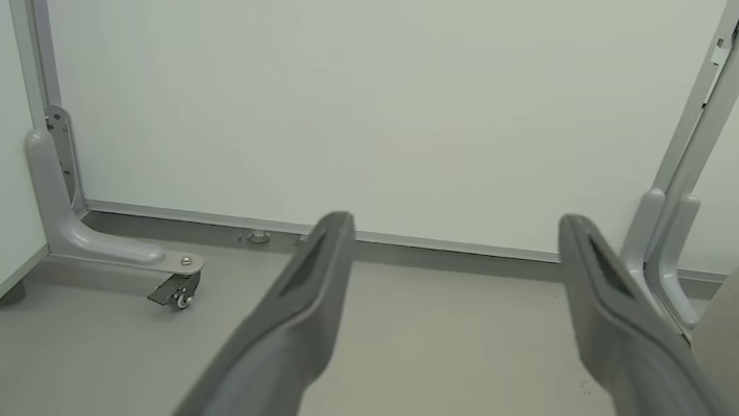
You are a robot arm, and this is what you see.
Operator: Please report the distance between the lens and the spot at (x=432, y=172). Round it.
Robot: I'd say 84 centimeters.
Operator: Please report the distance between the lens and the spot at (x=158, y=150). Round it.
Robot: I'd say 85 centimeters.
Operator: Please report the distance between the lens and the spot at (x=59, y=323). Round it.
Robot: I'd say 78 centimeters.
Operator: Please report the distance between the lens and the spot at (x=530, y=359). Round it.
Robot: I'd say 78 centimeters.
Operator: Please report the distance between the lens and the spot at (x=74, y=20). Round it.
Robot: I'd say 75 centimeters.
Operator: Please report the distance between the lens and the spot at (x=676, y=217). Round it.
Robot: I'd say 84 centimeters.
